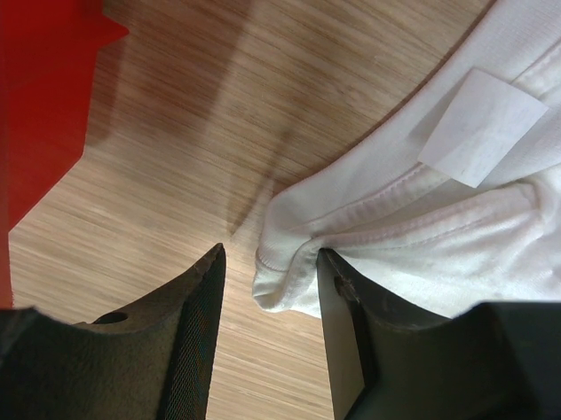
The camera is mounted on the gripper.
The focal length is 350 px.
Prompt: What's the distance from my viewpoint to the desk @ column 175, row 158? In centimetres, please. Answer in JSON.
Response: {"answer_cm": 13.4}

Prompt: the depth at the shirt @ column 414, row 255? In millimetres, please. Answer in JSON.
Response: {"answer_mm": 140}

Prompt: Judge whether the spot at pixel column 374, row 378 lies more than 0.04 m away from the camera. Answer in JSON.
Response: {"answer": true}

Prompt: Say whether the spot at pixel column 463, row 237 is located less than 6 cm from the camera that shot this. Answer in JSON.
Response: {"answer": false}

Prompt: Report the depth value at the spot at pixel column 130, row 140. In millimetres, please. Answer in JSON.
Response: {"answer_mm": 131}

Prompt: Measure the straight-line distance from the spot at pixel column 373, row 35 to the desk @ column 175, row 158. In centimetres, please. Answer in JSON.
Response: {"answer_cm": 8.1}

